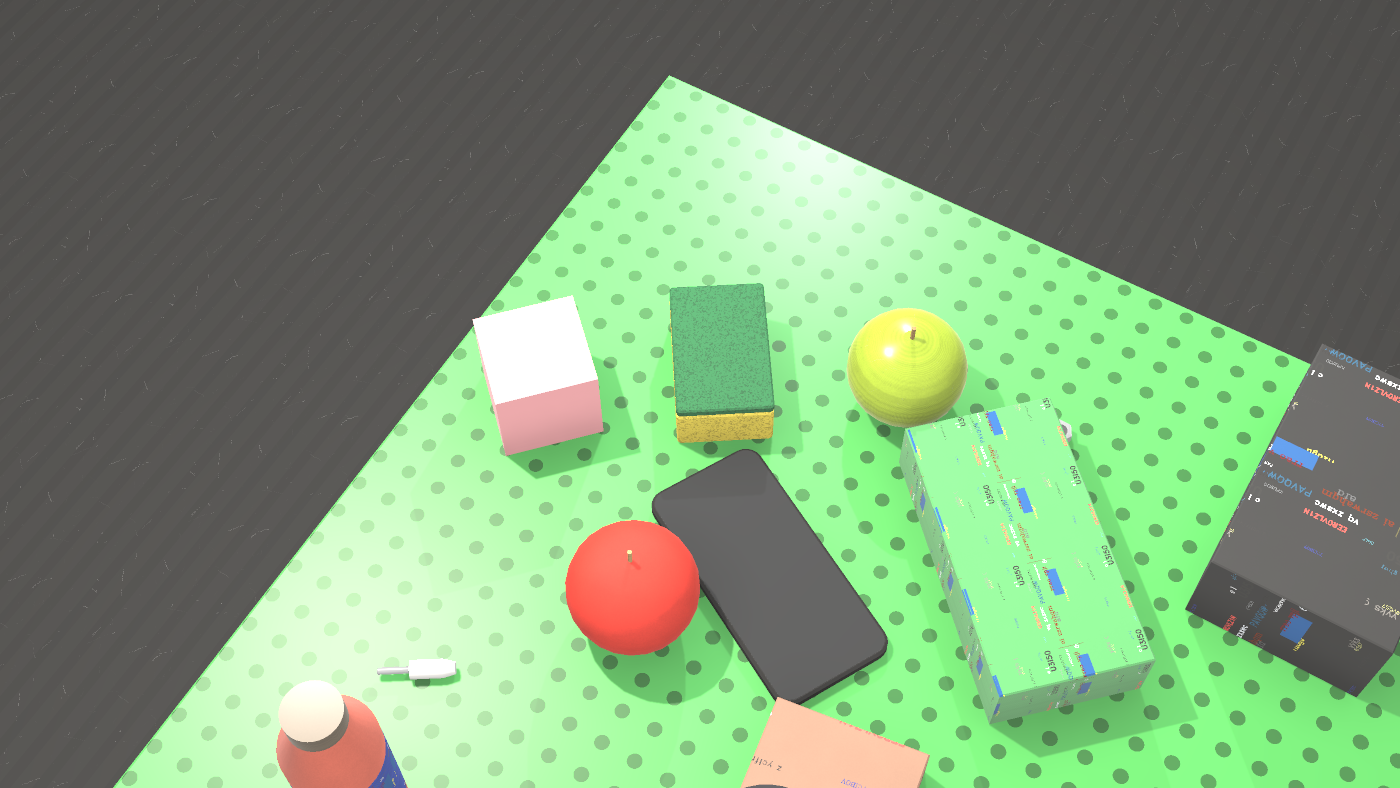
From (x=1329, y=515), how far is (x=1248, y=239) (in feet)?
3.467

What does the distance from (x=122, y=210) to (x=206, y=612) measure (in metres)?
0.514

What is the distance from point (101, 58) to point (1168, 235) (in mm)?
1249

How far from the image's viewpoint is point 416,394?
185.0 cm

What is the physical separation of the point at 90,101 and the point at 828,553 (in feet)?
4.530

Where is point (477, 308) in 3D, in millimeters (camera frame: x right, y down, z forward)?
(-239, -92, 1905)

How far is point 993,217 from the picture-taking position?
196.3 cm

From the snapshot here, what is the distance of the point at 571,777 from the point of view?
942 mm

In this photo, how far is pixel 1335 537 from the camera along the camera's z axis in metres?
0.943

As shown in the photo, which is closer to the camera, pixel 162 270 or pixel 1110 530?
pixel 1110 530

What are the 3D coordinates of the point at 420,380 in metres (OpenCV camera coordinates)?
(-0.293, -0.014, 1.858)

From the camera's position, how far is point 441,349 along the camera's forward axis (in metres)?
1.878

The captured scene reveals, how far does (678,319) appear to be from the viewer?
1.046 m

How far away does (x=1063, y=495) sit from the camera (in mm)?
981

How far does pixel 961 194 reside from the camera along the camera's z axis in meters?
1.979

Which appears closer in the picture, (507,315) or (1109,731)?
(1109,731)

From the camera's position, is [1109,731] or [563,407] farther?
[563,407]
